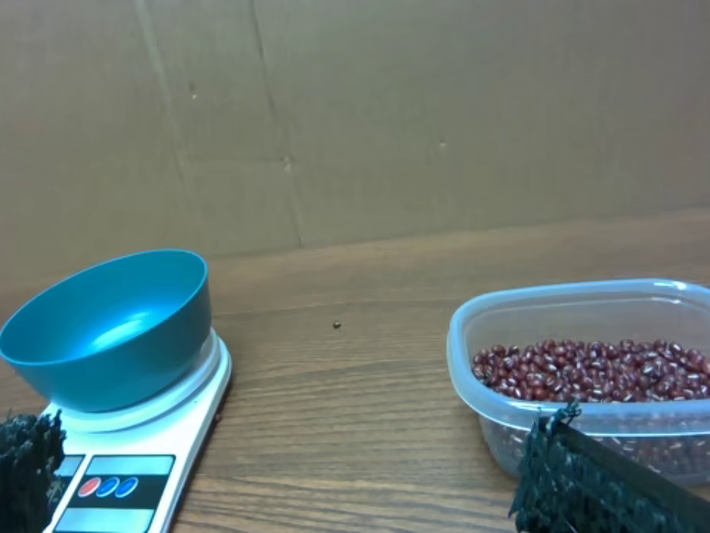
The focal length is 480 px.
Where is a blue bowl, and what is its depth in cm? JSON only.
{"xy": [145, 308], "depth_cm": 45.7}
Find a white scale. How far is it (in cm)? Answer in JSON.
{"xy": [132, 446], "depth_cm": 34.2}
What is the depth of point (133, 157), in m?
0.65
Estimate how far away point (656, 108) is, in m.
0.50
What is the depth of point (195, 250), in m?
0.69
